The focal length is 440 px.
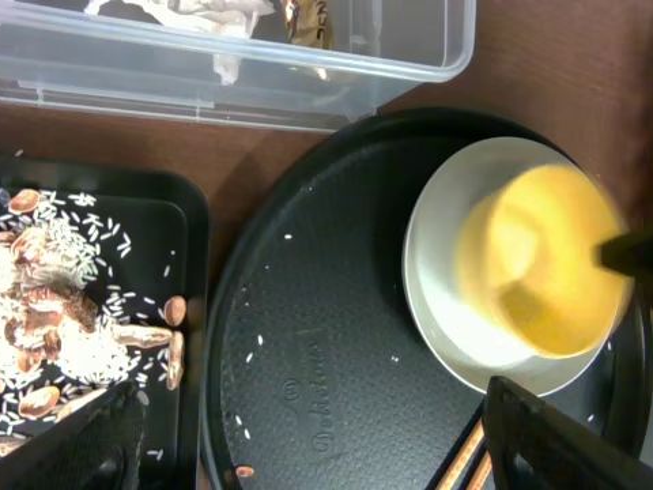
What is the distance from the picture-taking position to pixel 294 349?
290mm

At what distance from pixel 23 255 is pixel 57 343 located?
52mm

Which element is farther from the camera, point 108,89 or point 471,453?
point 471,453

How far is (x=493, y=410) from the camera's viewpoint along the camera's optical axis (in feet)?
0.299

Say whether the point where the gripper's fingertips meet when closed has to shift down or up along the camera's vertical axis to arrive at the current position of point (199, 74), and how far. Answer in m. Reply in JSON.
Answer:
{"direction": "up", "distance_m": 0.120}

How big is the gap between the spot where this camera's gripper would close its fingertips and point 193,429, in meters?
0.186

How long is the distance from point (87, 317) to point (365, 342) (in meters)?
0.174

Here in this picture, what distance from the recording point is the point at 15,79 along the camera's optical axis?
0.237 m

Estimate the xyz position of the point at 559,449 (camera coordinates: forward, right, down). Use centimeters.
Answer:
(6.7, 3.6, 3.1)

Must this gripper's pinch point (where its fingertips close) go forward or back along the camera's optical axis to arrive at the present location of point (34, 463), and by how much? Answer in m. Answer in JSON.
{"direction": "back", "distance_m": 0.035}

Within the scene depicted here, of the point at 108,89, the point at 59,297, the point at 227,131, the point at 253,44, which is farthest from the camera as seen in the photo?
the point at 227,131

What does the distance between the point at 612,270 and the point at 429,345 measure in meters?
0.136

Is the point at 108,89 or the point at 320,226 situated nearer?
the point at 108,89

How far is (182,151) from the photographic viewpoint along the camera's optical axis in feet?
0.903

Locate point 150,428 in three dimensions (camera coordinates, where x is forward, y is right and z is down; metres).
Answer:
(0.258, -0.105, 0.109)

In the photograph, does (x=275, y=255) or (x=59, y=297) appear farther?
(x=275, y=255)

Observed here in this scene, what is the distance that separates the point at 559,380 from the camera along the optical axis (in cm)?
34.2

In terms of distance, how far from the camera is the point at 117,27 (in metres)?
0.171

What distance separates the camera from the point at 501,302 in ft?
1.018

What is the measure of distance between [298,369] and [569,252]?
8.33 inches

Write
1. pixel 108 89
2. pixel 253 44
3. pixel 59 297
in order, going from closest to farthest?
pixel 253 44
pixel 59 297
pixel 108 89

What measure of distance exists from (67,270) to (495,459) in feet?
0.793

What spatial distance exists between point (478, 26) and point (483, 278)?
8.13 inches

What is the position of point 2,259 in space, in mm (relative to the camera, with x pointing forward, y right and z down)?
(233, -175, 8)

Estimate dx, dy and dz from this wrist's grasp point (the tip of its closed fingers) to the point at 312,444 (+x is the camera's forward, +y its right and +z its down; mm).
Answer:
(196, -7, 98)

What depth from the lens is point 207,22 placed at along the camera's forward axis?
0.863 feet

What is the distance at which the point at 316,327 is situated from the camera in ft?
0.970
